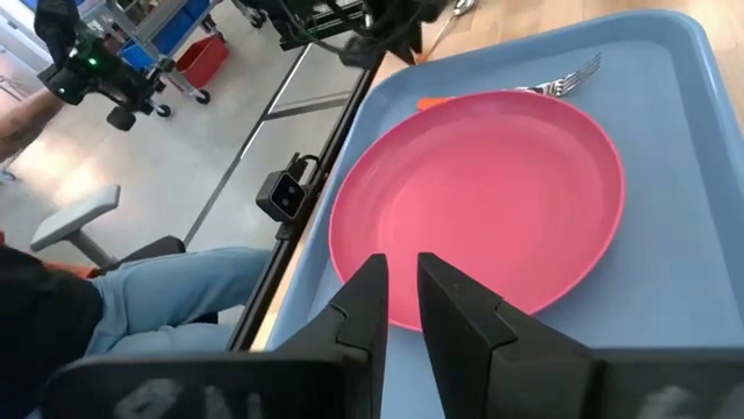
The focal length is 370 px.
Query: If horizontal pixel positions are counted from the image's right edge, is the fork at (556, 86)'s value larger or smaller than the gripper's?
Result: Smaller.
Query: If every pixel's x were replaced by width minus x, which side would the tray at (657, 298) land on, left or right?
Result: Left.
